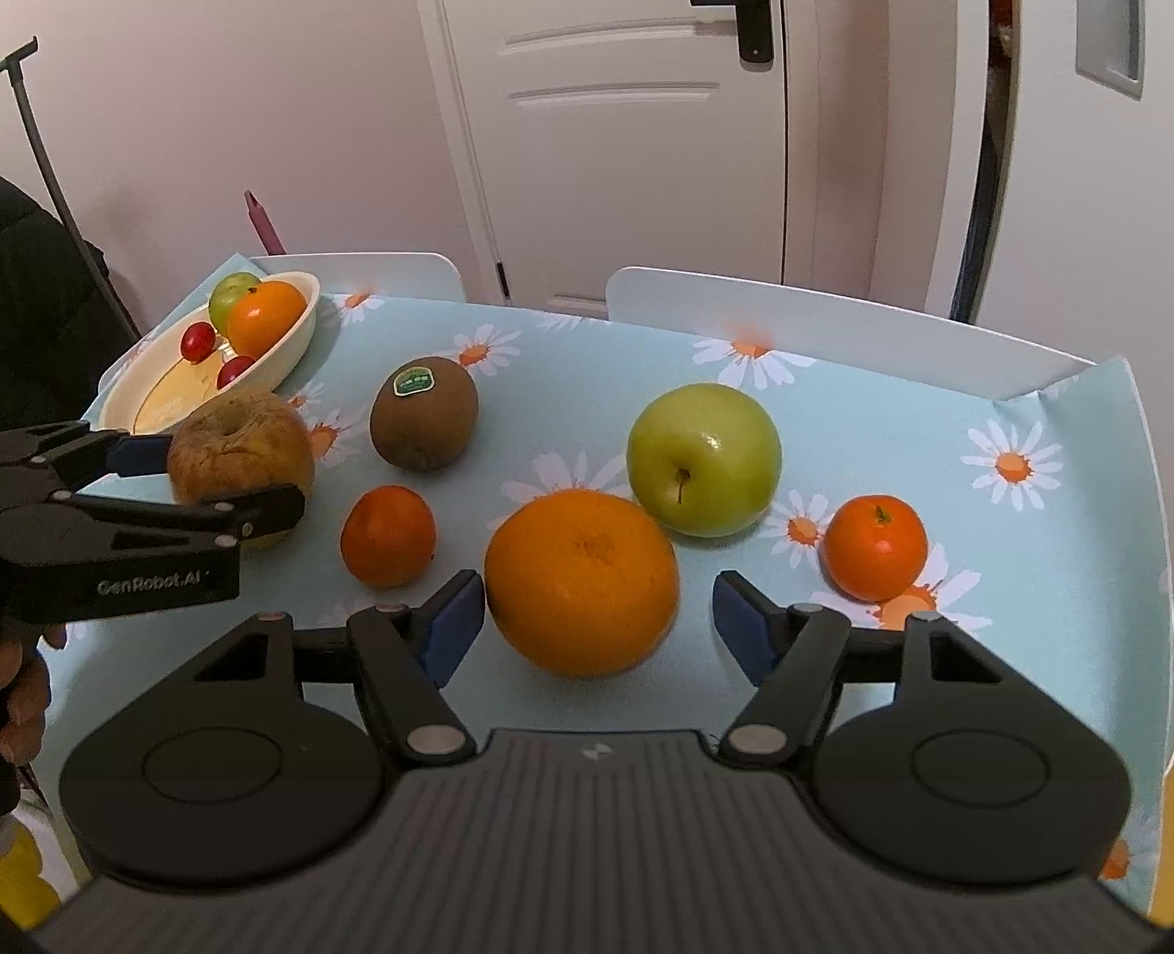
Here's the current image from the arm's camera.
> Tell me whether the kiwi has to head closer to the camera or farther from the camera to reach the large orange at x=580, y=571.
closer
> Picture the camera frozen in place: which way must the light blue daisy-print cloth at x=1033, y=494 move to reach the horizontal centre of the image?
left
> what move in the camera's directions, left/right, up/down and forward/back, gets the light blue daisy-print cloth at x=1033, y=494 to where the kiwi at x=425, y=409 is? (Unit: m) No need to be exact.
left 0.27 m; up 0.04 m; forward 0.04 m
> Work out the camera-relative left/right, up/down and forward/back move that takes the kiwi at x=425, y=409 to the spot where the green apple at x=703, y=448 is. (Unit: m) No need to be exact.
right 0.11 m; down 0.02 m; back 0.05 m
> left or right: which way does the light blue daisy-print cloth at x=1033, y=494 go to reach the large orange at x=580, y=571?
left
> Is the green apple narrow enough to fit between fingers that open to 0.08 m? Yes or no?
yes
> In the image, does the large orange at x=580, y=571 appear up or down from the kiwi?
down
